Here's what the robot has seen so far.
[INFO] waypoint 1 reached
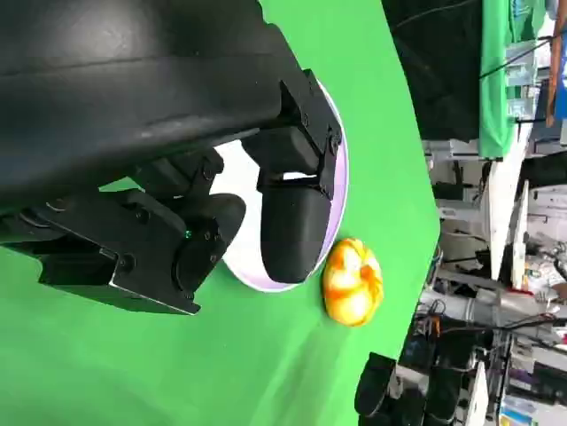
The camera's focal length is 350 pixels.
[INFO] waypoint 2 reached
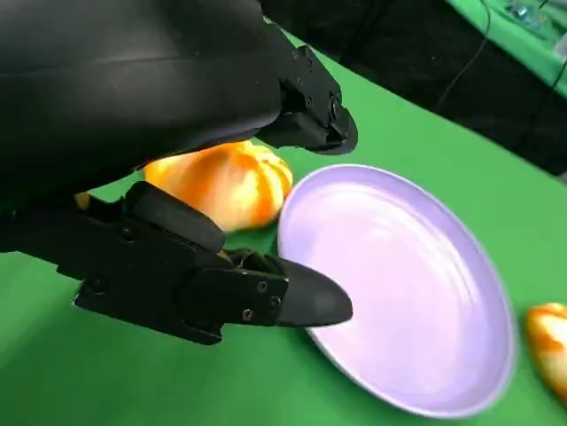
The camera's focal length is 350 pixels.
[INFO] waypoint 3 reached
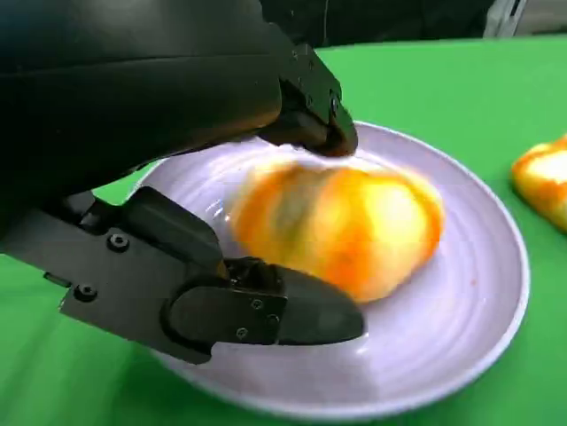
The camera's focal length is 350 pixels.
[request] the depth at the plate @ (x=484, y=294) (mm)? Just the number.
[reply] 159
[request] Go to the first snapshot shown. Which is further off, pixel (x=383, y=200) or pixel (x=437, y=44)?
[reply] pixel (x=437, y=44)
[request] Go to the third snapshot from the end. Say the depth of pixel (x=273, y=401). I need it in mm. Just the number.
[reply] 372
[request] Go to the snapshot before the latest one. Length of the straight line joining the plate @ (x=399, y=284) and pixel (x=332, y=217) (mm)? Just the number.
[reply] 77
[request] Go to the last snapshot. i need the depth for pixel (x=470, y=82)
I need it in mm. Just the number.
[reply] 382
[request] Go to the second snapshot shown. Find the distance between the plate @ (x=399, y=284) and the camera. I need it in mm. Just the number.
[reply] 283
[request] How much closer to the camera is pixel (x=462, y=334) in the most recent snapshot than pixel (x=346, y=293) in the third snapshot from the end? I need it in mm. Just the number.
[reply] 267
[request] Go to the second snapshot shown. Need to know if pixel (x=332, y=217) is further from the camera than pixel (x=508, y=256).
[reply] no
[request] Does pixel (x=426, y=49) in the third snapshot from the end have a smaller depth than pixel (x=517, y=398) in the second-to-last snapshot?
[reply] no
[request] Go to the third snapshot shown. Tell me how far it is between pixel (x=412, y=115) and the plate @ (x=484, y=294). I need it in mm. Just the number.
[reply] 215
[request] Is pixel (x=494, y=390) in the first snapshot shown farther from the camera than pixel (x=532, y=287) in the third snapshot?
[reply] yes
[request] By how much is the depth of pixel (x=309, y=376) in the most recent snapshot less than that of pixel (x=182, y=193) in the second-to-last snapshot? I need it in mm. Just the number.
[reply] 66
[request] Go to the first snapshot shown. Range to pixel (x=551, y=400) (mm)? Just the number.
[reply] 3006
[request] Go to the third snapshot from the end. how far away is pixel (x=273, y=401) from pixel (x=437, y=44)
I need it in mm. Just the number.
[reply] 833
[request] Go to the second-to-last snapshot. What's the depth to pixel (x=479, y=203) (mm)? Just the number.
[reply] 421
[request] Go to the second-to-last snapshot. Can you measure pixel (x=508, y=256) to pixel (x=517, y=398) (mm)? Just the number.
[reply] 162
